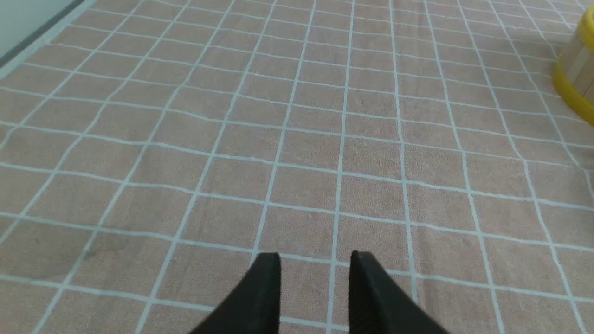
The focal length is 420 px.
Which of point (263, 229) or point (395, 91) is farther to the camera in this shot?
point (395, 91)

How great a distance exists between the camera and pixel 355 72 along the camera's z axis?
0.409 m

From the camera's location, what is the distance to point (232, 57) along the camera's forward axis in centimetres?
40.4

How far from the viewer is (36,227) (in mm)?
246

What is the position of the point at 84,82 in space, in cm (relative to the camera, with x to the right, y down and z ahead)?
(-18.1, -7.6, 35.4)

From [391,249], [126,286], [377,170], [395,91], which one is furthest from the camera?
[395,91]

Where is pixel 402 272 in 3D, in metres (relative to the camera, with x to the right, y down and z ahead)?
(0.061, 0.059, 0.249)

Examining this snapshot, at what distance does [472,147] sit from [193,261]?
239mm

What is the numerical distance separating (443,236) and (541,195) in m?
0.098

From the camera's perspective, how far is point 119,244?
24.3cm

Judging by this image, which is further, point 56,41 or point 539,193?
point 56,41

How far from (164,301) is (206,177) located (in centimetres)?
9.3

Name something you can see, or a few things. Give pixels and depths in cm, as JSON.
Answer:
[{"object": "basket", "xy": [575, 69], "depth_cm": 39.9}]

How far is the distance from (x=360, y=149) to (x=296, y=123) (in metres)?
0.056

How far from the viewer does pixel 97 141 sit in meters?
0.303

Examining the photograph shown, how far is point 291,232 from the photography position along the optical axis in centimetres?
26.2

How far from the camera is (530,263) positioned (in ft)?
0.870

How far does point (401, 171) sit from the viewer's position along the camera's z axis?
0.314m
